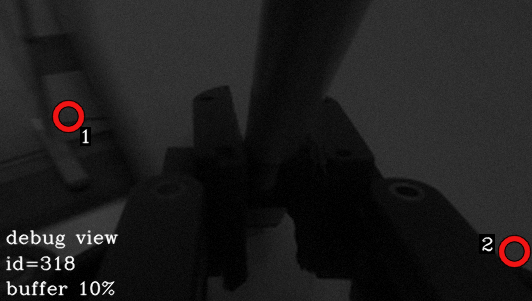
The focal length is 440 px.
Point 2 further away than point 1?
nope
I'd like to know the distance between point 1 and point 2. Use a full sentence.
As the crow flies, point 1 to point 2 is 71.2 inches.
